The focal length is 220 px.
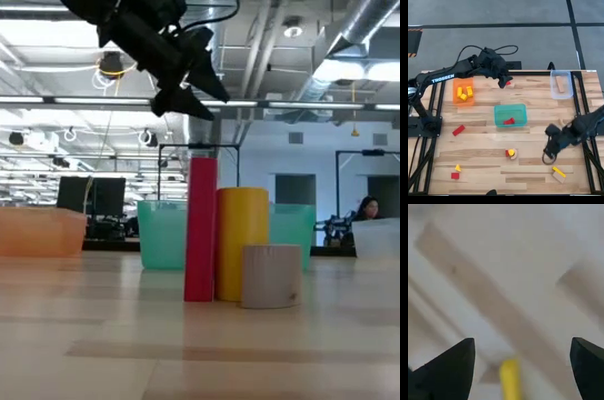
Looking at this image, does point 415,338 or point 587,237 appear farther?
point 415,338

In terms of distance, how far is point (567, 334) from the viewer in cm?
24.4

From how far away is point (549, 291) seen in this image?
23.8cm

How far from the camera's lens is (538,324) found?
0.821 feet

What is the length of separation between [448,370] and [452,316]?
0.213m

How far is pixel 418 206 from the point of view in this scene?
254 mm

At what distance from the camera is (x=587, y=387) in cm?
8.6

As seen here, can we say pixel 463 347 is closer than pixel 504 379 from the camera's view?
Yes

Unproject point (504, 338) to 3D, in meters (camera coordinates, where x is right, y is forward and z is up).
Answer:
(-0.002, 0.265, -0.045)

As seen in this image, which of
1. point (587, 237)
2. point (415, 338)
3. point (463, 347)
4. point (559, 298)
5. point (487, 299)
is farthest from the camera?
point (415, 338)

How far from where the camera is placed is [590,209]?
210mm

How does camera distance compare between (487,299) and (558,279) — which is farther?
(487,299)

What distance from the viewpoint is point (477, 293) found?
26.1 cm

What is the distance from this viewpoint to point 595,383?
0.265 ft

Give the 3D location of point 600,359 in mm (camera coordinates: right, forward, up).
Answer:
(33, 78, -21)

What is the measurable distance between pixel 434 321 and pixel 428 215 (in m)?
0.129

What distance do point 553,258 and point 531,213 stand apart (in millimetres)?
50

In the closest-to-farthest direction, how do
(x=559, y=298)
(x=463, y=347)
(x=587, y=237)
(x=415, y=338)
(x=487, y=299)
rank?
(x=463, y=347)
(x=587, y=237)
(x=559, y=298)
(x=487, y=299)
(x=415, y=338)

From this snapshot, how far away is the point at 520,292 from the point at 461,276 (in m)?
0.073

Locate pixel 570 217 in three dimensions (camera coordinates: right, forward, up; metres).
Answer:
(0.063, 0.216, 0.082)

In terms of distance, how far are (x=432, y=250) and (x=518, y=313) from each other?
12.6 centimetres

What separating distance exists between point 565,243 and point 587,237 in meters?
0.022

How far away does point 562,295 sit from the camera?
9.28 inches
